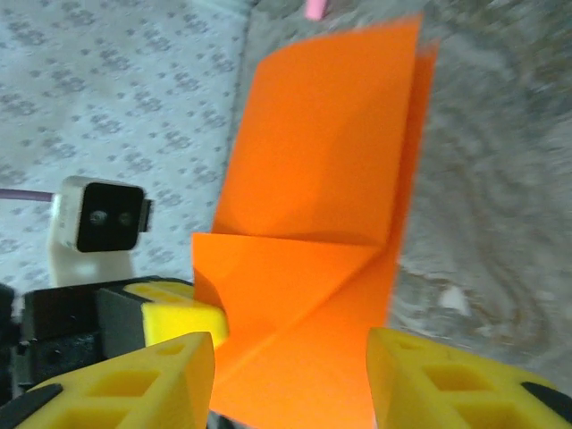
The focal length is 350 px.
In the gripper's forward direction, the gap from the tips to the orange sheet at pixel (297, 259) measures 57 mm.
